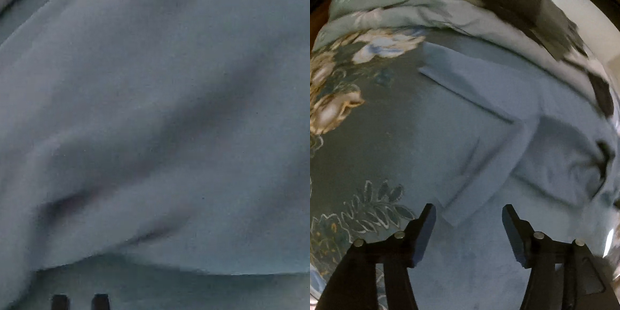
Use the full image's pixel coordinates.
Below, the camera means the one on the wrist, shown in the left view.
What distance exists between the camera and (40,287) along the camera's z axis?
170 mm

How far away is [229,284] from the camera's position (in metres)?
0.125

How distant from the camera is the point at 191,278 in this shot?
134 millimetres

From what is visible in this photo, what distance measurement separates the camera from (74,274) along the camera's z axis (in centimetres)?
16.3

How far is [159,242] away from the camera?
137mm

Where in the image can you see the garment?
[184,94]

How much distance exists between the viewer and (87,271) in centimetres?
15.9
